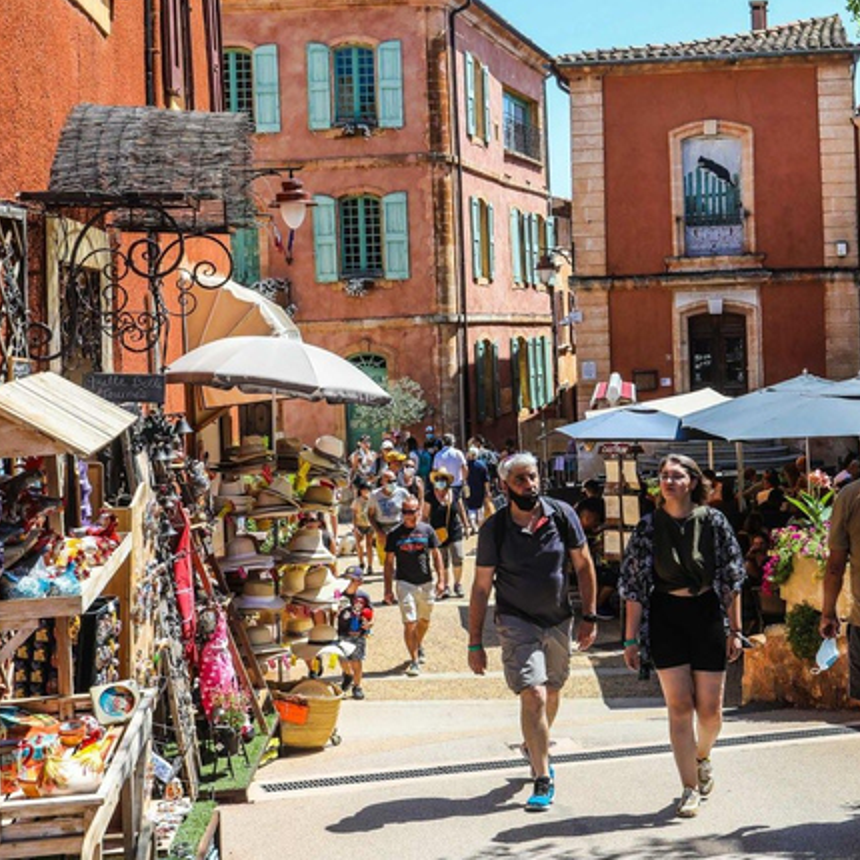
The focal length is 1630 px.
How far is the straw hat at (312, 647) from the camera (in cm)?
1093.8
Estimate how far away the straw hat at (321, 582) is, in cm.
1083.6
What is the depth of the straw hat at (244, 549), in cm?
1025.8
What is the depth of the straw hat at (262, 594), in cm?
1021.9
